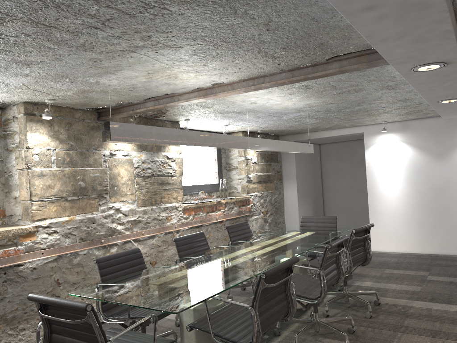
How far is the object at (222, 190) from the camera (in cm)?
600.0
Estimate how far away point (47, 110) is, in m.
3.38
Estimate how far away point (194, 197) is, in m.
5.45
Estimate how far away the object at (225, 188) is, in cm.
607.8
